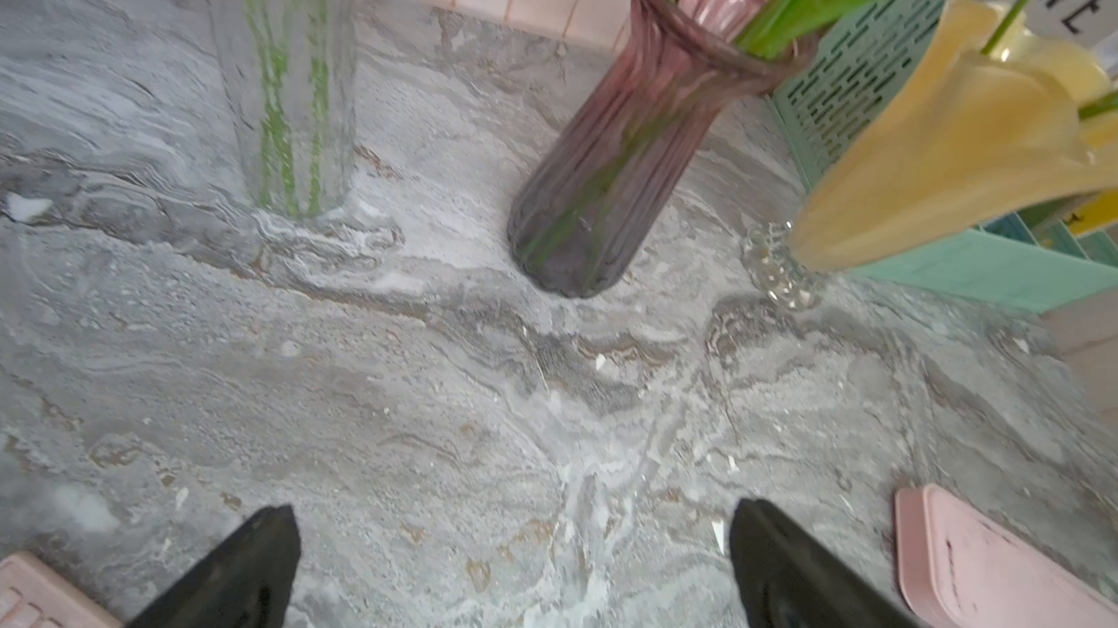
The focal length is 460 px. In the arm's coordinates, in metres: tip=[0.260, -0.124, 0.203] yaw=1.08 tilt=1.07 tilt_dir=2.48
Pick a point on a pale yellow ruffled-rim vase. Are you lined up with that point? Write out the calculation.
Pale yellow ruffled-rim vase: pixel (958, 150)
Spot straight below the gripper: (407, 554)
Offset right in the image ≈ 0.295 m
Offset up in the image ≈ 0.199 m
Image right, in the arm's axes = (cos(yaw), sin(yaw)) = (cos(1.08), sin(1.08)) = (0.471, 0.882)
Image up, in the arm's axes = (-sin(yaw), cos(yaw)) = (-0.882, 0.471)
Move = offset right × image right + offset up × image up = 0.295 × (0.471, 0.882) + 0.199 × (-0.882, 0.471) = (-0.037, 0.354) m
Goal = tip + move = (0.260, -0.124) + (-0.037, 0.354) = (0.223, 0.230) m
Length of the move = √((-0.037)² + 0.354²) = 0.356 m
Lined up (within 0.02 m)? 0.356 ≥ 0.02, so no
